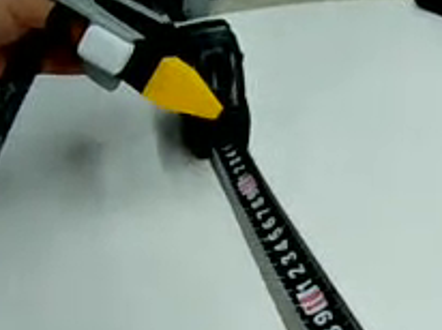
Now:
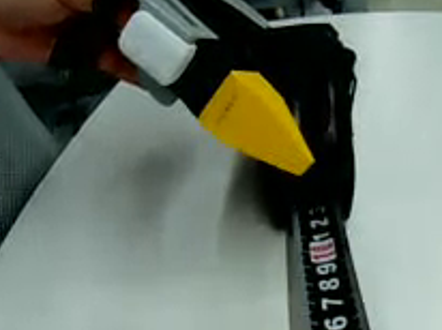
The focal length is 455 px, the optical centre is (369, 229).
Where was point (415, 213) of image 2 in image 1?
[293, 138]
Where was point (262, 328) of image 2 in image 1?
[210, 218]
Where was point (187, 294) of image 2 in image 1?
[148, 213]
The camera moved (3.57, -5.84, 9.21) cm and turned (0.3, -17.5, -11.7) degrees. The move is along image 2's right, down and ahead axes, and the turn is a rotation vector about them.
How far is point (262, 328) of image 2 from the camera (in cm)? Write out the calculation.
Match in image 1: (210, 218)
Lens distortion: too large to triangulate
Depth by eye ≈ 18.7 cm
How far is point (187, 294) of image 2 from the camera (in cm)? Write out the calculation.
Match in image 1: (148, 213)
Lens distortion: too large to triangulate
Depth by eye ≈ 20.0 cm
